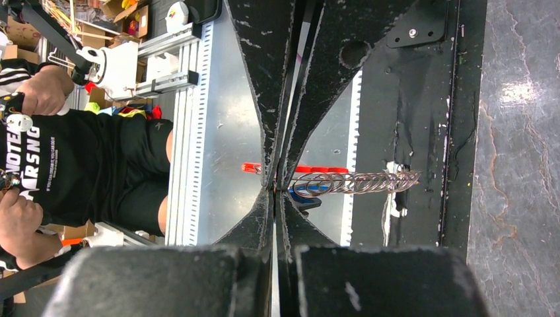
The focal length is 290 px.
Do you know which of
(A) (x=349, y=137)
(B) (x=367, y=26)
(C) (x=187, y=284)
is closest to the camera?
(C) (x=187, y=284)

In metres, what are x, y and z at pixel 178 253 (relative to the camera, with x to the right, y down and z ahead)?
(-0.012, 0.011, 0.034)

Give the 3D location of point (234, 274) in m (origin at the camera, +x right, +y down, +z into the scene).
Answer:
(-0.006, 0.015, 0.037)

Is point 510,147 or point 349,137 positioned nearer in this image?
point 510,147

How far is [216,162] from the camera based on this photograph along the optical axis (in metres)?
0.599

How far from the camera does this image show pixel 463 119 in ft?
1.122

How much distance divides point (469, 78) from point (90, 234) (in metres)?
0.959

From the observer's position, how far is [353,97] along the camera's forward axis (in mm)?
420

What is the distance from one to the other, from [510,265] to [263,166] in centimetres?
33.5

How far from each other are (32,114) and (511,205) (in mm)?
978

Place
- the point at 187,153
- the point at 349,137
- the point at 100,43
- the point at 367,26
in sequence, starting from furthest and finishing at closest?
the point at 100,43, the point at 187,153, the point at 349,137, the point at 367,26

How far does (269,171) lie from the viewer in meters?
0.121

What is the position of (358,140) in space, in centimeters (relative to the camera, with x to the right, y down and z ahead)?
(11.4, -2.7, 41.1)

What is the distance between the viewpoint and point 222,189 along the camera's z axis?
1.916 feet

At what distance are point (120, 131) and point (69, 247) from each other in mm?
356

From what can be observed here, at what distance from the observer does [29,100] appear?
2.269ft

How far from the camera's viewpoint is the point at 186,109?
26.48 inches

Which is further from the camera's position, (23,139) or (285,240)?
(23,139)

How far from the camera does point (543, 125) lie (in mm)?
293

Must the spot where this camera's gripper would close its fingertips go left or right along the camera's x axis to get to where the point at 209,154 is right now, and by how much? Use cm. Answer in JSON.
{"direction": "left", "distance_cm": 14.9}

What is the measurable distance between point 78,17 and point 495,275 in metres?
3.135

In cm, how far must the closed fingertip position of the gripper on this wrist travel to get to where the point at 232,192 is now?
42.9

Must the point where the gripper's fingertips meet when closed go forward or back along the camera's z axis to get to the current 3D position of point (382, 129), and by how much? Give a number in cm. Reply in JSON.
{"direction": "forward", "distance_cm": 24.1}

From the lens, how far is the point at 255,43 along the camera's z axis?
76 mm

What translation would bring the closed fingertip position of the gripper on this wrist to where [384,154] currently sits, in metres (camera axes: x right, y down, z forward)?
(0.145, -0.023, 0.238)

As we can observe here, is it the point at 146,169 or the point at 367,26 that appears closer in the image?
the point at 367,26

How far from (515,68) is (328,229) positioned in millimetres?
304
